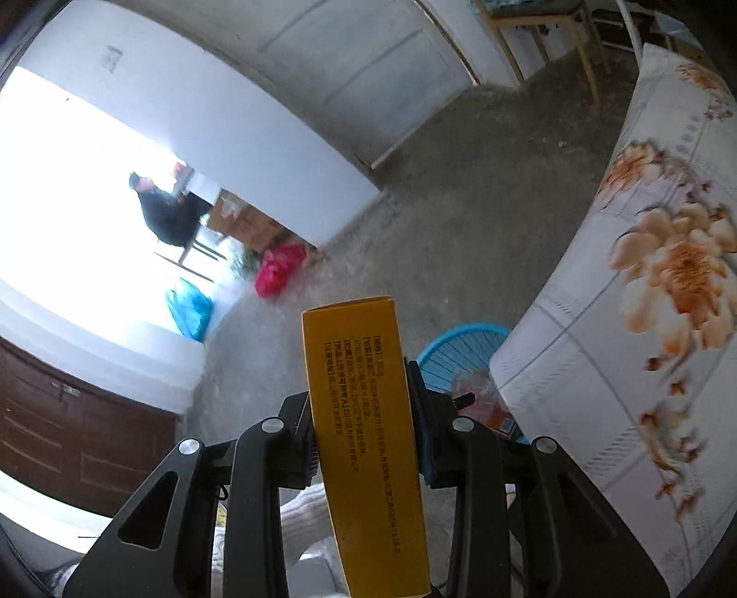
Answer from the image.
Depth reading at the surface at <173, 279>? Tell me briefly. Roughly 184.8 cm from the viewpoint.
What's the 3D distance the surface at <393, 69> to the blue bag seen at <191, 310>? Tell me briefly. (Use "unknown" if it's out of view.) Around 193.4 cm, point to point.
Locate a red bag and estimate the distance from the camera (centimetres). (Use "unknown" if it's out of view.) <278, 269>, 129.1 cm
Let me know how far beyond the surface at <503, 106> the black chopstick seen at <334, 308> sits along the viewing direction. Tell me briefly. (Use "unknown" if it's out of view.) unknown
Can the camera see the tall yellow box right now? Yes.
